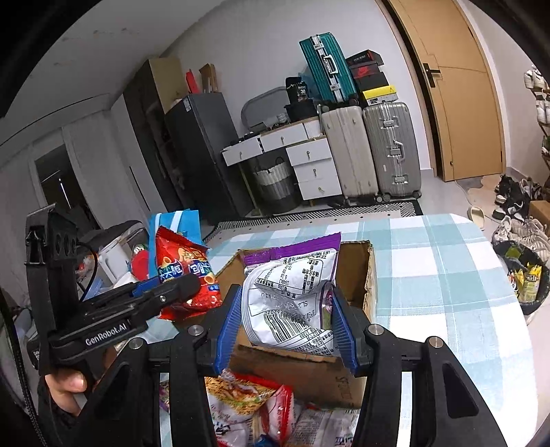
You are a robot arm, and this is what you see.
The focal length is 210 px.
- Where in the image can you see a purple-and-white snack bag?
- (292, 292)
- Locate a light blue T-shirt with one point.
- can't see any light blue T-shirt
